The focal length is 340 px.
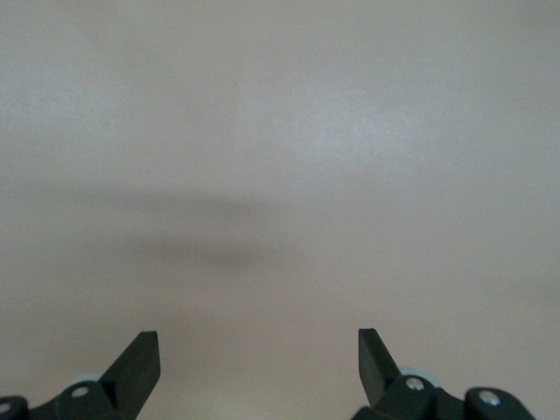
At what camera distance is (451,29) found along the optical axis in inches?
20.83

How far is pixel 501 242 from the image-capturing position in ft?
1.898

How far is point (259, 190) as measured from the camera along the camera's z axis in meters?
0.578

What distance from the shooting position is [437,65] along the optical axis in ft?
1.765

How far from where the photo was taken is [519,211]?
0.569 m

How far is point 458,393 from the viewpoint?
2.043 ft

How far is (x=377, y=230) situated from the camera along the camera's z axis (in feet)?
1.907

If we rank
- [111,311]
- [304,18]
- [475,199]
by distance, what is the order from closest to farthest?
1. [304,18]
2. [475,199]
3. [111,311]

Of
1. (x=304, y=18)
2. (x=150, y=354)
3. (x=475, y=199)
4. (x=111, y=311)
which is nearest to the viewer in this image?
(x=150, y=354)

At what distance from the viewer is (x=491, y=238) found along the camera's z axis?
1.895ft

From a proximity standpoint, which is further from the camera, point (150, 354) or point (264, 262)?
point (264, 262)

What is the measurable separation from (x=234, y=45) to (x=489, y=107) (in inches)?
16.71

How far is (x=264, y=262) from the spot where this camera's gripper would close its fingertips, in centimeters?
43.4

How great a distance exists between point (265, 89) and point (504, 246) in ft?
1.595

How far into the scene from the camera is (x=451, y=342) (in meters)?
0.609

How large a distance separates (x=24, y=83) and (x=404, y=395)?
711 mm

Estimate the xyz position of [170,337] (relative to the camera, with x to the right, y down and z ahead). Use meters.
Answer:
(-0.206, 0.232, 0.621)

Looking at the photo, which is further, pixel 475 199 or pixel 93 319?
pixel 93 319

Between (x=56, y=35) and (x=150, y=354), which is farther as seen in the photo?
(x=56, y=35)

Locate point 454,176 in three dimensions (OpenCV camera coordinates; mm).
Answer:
(288, -59, 564)

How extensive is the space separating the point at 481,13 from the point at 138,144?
1.938ft

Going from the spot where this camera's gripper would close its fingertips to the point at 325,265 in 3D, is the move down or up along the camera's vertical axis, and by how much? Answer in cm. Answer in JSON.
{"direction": "down", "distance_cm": 3.5}

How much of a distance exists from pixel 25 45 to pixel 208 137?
1.096 feet

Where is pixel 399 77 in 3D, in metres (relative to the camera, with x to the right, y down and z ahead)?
(0.189, -0.216, 0.543)

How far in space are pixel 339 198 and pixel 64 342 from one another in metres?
0.577

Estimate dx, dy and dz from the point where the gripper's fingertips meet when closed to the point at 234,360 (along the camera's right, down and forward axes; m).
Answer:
(-0.078, 0.217, 0.461)

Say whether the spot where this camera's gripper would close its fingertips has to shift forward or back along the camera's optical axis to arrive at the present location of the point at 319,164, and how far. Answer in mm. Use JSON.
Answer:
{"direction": "forward", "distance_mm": 405}
